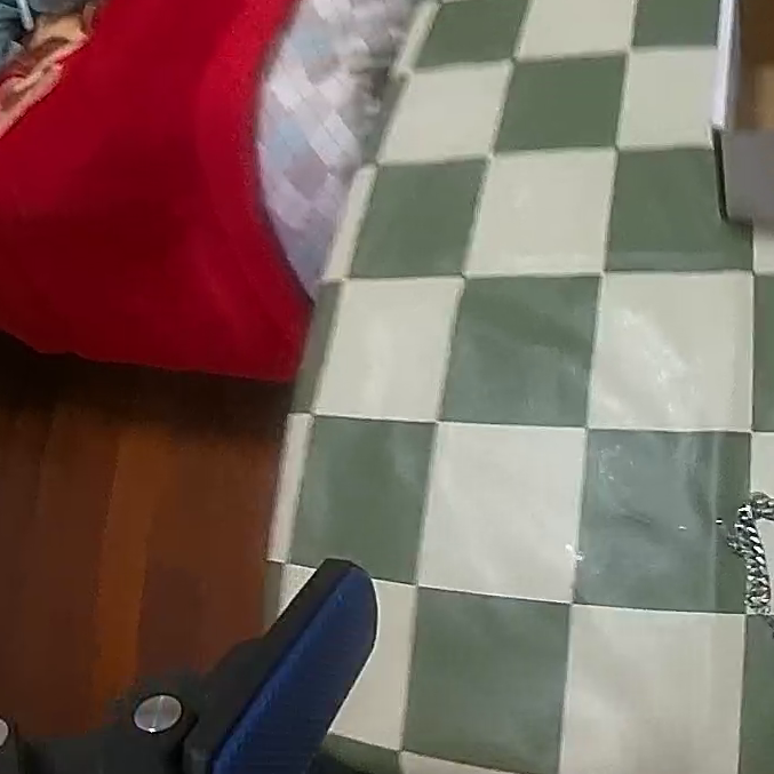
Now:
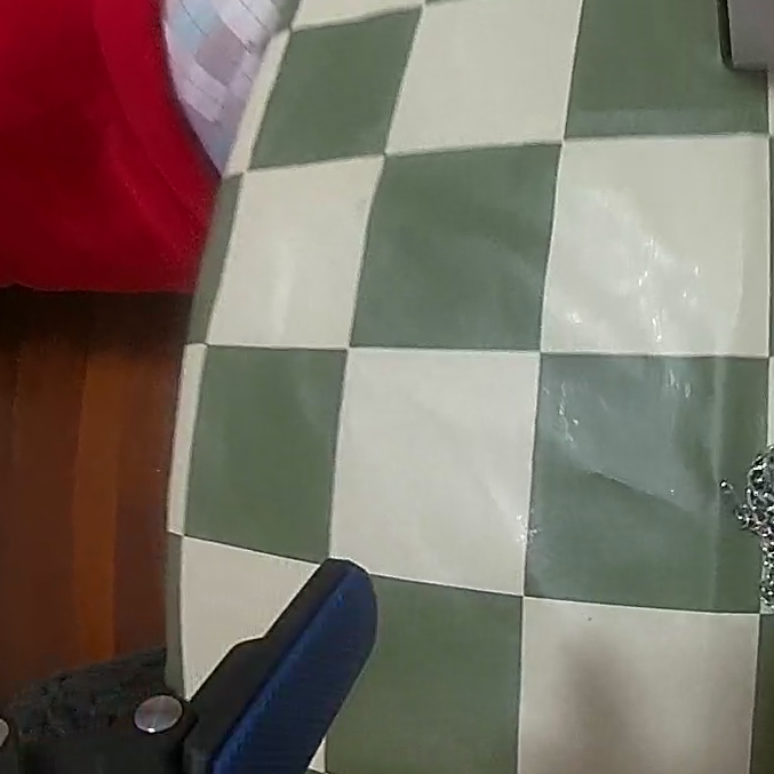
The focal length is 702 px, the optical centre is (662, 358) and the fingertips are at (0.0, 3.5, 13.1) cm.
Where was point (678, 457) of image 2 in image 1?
[686, 503]
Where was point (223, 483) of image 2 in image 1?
[324, 521]
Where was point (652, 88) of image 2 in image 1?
[669, 234]
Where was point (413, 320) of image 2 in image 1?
[490, 403]
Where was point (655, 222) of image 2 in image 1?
[671, 336]
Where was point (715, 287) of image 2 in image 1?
[713, 383]
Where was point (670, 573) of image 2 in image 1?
[680, 585]
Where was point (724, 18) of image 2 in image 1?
[721, 188]
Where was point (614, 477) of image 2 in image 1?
[639, 517]
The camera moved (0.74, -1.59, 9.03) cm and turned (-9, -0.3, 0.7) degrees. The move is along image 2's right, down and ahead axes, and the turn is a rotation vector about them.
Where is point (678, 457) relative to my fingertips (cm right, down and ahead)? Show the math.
In image 1: (686, 503)
Lens distortion: small
With the camera's turn undone = (686, 503) rotated by (9, 0.3, -0.7) degrees = (690, 390)
Disparity in y = 390 − 457 = -67 px
Pixels from centre = 390 − 358 = 32 px
Depth = (focal length × move down − pixels from centre × move ahead) / disparity = (702 × (-1.59) − 32 × 9.03) / (-67) = (-1116.18 − 288.96) / (-67) = -1405.14 / (-67) = 21.0 cm
Right of the camera = (x − centre x) × depth / focal length = (678 − 662) × 21.0 / 702 = 0.5 cm
Down from the camera = (y − centre y) × depth / focal length = (457 − 358) × 21.0 / 702 = 3.0 cm
Offset = (right, down, depth) − fingertips = (0.5, 3.0, 21.0) − (0.0, 3.5, 13.1) = (0.5, -0.5, 7.9) cm
Between the fingers? no
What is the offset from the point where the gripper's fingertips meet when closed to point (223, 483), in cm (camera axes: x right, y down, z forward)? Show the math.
In image 1: (324, 521)
Lens distortion: too large to triangulate
Estimated depth ≈ 23.6 cm
Right of the camera ≈ -17.4 cm
Down from the camera ≈ 4.9 cm
Offset = (right, down, depth) − fingertips = (-17.4, 4.9, 23.6) − (0.0, 3.5, 13.1) = (-17.4, 1.4, 10.5) cm
Between the fingers? no
